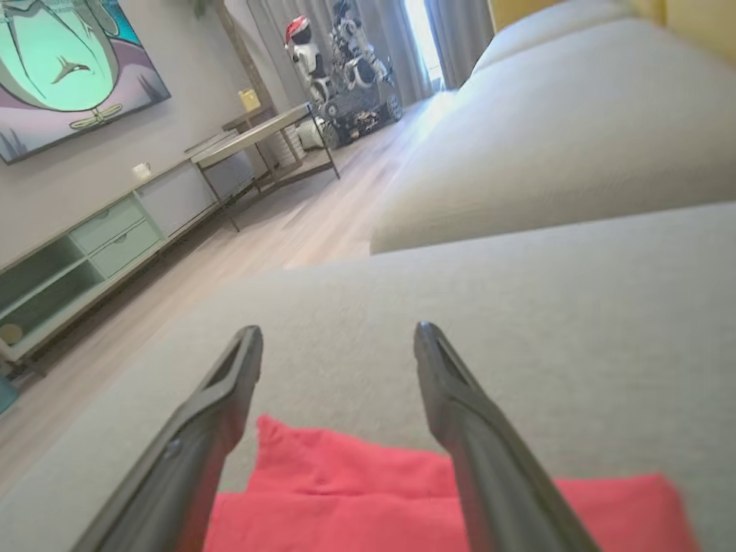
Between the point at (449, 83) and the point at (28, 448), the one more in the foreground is the point at (28, 448).
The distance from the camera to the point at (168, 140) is 2.60 meters.
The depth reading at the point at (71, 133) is 2.05 meters.
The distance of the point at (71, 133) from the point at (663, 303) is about 2.74 meters.
